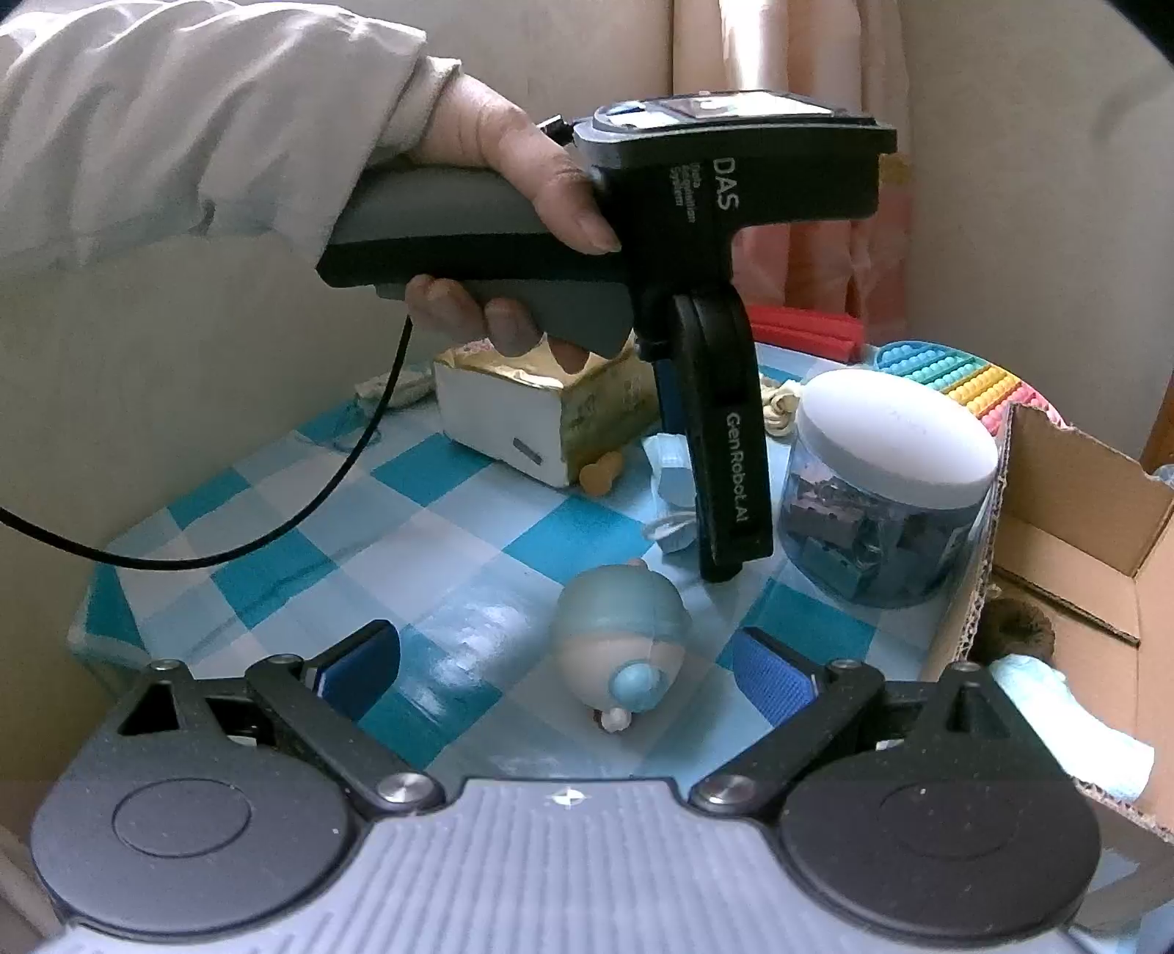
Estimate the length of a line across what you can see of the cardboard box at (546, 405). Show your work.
Physical span ≈ 7.2 cm
Edge pixels: (546, 345), (548, 483)
Span in the image = √((548 − 546)² + (483 − 345)²) = 138 px
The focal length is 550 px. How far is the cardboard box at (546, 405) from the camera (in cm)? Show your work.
Depth = focal length × physical span / span in the image = 550 × 7.2 / 138 = 28.7 cm
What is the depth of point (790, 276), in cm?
58.7
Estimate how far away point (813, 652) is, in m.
0.193
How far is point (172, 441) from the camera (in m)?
0.282
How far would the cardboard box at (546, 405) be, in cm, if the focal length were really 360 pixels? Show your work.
Depth = focal length × physical span / span in the image = 360 × 7.2 / 138 = 18.8 cm
